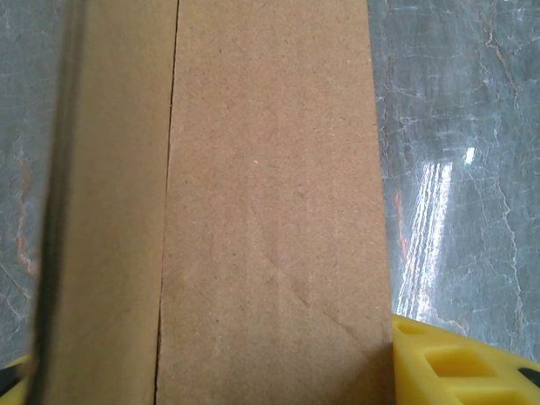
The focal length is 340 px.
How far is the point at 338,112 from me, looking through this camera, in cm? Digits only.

8.5

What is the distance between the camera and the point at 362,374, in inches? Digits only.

2.7

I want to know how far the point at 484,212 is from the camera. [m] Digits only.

0.255

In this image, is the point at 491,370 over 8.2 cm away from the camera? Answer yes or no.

No.

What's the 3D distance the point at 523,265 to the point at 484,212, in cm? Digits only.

4.6

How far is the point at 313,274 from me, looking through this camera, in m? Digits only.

0.075

